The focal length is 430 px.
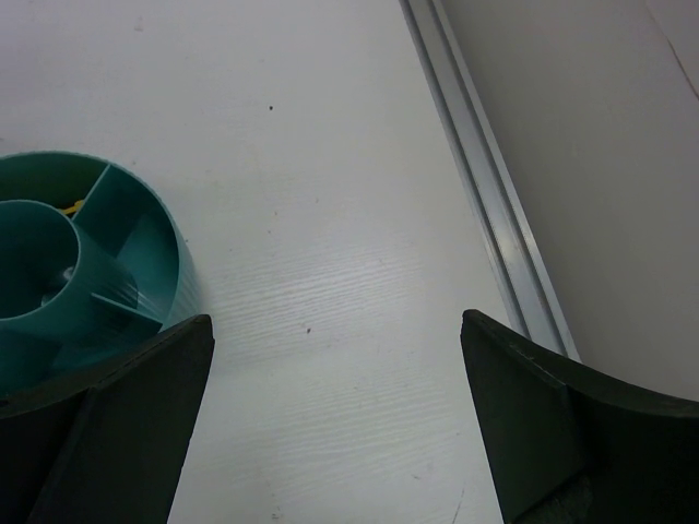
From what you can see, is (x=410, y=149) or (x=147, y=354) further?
(x=410, y=149)

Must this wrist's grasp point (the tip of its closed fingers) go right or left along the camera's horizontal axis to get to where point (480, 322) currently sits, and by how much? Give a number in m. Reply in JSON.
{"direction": "right", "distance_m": 0.043}

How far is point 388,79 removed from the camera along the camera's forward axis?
42.7 centimetres

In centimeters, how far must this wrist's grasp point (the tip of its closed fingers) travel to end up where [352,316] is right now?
19.9

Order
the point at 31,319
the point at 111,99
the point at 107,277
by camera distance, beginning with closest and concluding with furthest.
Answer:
the point at 31,319, the point at 107,277, the point at 111,99

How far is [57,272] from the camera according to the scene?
0.276 metres

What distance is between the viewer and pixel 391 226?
377 millimetres

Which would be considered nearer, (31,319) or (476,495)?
(31,319)

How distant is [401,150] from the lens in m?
0.404

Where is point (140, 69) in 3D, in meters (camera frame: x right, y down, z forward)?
(-0.188, -0.174, 0.380)

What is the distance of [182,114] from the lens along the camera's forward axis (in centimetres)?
37.5

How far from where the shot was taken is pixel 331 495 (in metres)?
0.304

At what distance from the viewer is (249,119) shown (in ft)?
1.263

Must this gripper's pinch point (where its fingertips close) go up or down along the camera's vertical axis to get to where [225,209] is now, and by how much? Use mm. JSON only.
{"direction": "up", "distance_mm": 65}

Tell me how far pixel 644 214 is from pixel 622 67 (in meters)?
0.112

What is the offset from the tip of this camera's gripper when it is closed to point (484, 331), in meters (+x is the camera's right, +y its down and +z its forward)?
(0.043, 0.000, -0.027)

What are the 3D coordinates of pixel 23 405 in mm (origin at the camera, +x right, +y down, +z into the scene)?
(-56, 24, 73)

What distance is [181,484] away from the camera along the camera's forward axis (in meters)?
0.290

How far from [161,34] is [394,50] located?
0.225 metres

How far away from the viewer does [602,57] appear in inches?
13.17

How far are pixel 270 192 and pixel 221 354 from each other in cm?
13.9

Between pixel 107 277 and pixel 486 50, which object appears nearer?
pixel 107 277

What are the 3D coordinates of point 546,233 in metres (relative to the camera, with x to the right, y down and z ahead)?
(0.191, -0.031, 0.421)

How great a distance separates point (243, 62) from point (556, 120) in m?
0.294

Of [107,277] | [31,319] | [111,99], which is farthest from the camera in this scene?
[111,99]

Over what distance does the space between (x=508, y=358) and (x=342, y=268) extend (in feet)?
0.848

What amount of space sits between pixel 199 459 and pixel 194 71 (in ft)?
1.071
